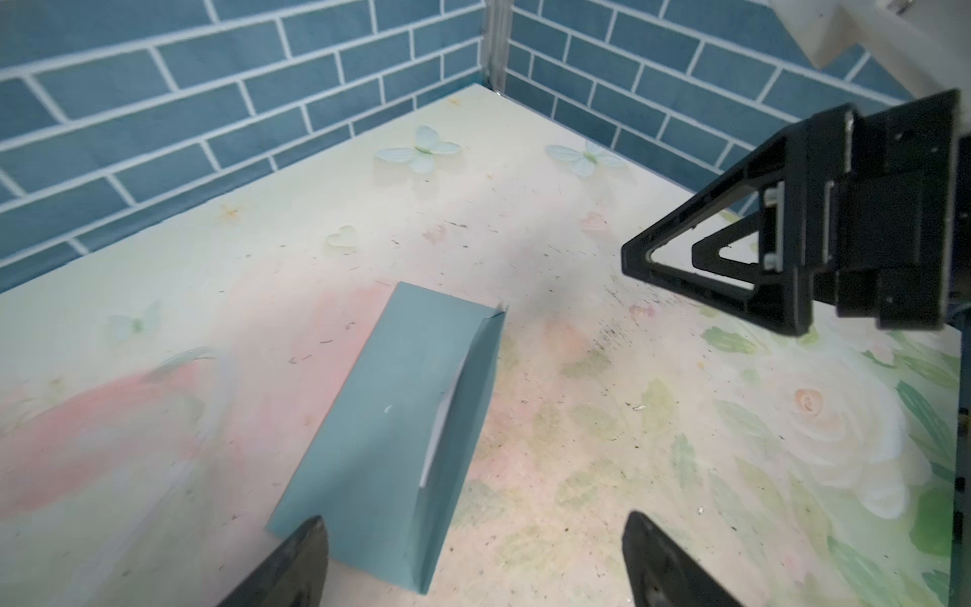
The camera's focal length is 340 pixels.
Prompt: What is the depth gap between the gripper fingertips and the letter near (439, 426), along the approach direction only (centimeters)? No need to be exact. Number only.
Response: 15

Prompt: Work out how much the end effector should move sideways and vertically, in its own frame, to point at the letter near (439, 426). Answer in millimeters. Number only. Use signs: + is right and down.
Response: -24, 99

